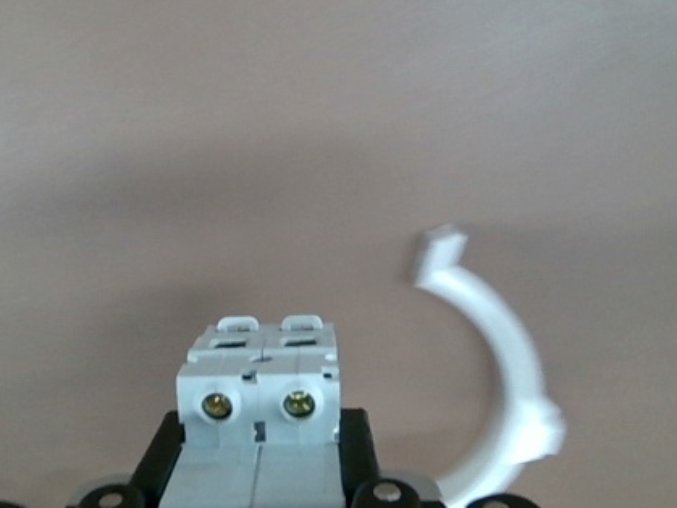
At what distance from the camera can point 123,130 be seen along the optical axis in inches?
10.36

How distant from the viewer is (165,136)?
0.264m

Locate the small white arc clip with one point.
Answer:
(521,368)

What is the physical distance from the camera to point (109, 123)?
26.3cm

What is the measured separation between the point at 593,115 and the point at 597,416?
13.4 cm

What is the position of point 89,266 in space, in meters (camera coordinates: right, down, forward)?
(-0.113, 0.005, 0.278)

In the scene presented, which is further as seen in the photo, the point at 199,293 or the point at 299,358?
the point at 199,293

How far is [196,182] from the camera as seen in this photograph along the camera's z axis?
0.879 ft

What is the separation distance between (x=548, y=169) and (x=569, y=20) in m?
0.060

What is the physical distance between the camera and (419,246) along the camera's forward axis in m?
0.273

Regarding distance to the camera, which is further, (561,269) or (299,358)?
(561,269)

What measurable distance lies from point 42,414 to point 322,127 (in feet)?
0.626

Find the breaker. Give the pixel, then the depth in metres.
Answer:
(260, 447), 0.136 metres

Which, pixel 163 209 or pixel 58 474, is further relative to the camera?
pixel 58 474

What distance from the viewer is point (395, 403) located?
29.1 cm

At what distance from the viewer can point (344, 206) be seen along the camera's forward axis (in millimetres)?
270

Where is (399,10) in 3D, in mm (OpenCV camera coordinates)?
(25, -99, 250)

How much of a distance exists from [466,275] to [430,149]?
0.187 feet

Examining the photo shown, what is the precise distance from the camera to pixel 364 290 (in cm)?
27.8
